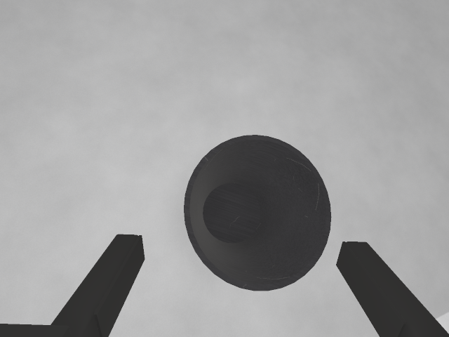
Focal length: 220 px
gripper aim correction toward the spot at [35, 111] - Left: 0.17 m; up: 0.05 m.
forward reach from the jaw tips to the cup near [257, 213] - 0.08 m.
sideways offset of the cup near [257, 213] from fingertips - Right: 0.02 m.
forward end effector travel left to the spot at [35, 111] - 0.11 m.
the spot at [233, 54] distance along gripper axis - 0.18 m.
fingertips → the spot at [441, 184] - 0.28 m.
